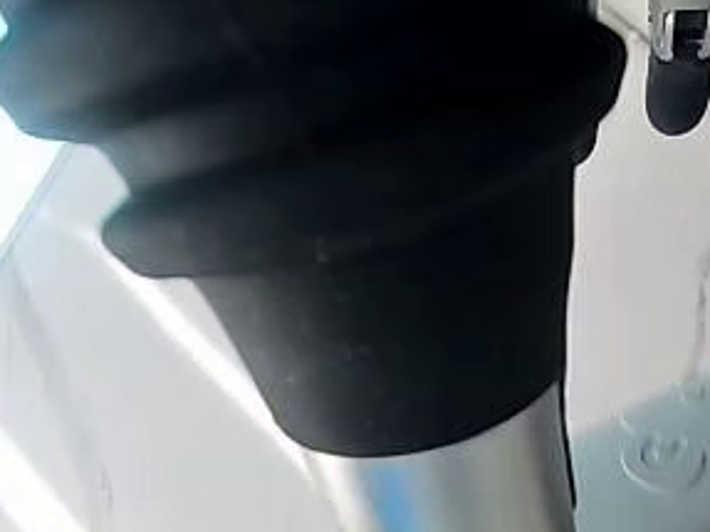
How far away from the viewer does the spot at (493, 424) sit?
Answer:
69mm.
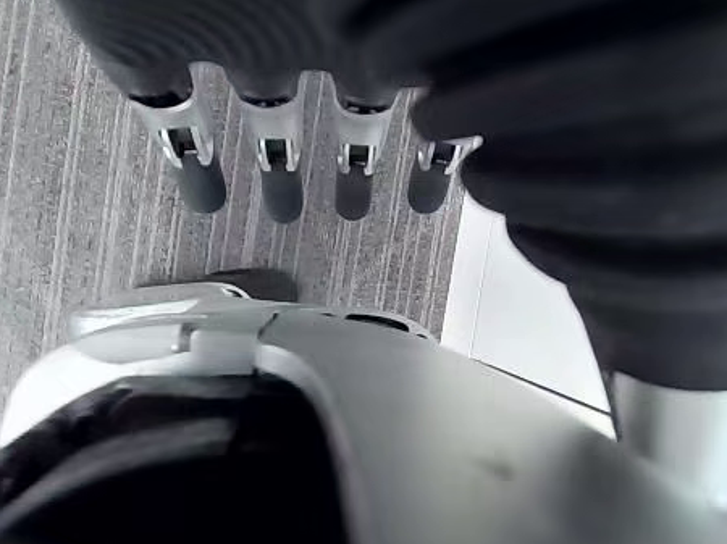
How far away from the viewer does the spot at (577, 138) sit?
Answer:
62mm.
